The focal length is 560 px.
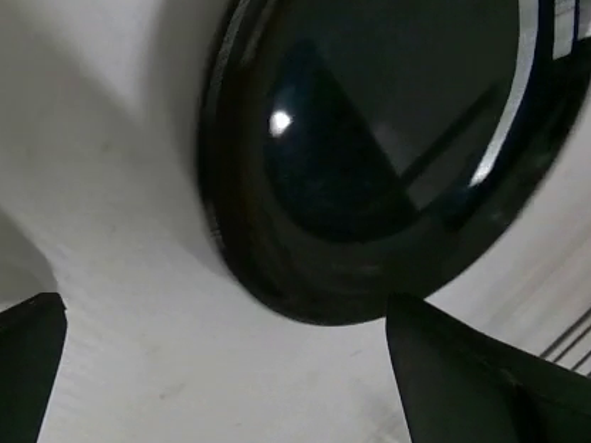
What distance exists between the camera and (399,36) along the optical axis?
0.160 meters

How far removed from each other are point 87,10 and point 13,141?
0.108ft

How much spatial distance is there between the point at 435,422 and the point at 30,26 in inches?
4.56

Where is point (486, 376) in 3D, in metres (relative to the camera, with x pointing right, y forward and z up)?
(0.031, 0.091, -0.025)

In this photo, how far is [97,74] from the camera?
0.123 meters

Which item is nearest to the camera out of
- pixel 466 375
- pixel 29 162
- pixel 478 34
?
pixel 466 375

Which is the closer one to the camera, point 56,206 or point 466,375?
point 466,375

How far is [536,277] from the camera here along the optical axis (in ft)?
0.970

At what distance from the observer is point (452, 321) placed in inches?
4.67

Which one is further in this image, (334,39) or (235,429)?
(235,429)

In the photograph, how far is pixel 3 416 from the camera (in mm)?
108

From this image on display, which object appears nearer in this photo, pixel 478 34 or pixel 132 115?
pixel 132 115

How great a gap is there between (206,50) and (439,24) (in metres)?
0.072

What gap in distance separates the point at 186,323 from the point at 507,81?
13.4 cm

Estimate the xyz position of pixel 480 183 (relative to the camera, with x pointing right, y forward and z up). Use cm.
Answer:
(6.8, 21.2, 1.4)

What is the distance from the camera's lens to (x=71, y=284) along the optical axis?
0.145 meters

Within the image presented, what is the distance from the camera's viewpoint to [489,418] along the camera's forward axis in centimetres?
9.0

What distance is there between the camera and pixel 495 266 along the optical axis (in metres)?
0.267

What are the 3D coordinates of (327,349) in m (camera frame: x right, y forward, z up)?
(0.013, 0.227, -0.052)

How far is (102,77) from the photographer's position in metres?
0.124

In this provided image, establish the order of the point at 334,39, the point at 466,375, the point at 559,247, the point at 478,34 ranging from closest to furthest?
the point at 466,375, the point at 334,39, the point at 478,34, the point at 559,247

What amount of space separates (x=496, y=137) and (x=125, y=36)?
137mm

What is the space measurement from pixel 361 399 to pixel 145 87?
187 mm
